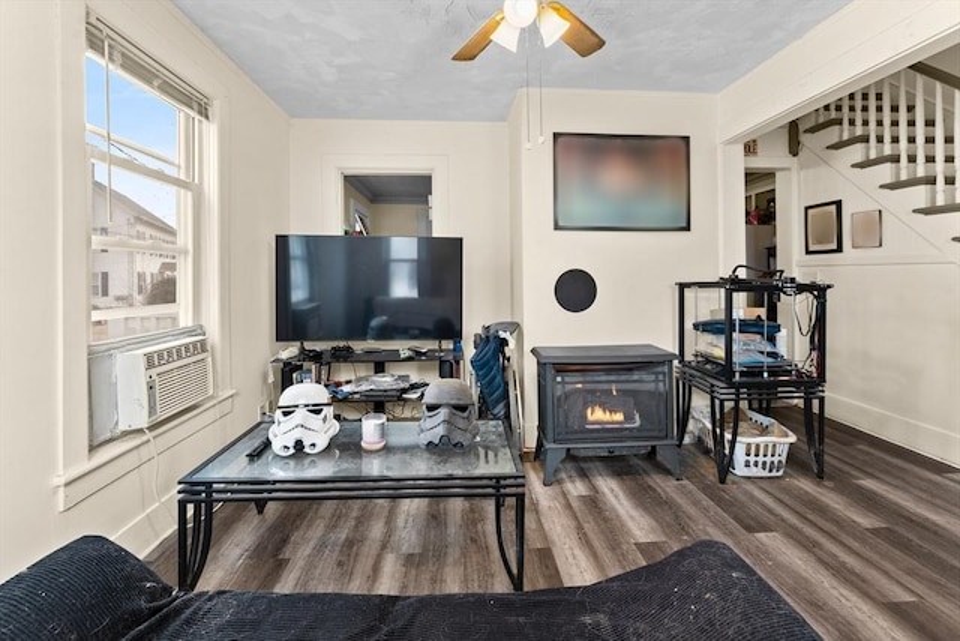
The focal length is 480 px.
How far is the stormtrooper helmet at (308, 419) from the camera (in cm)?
199.8
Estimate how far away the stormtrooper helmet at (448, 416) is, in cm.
206.4
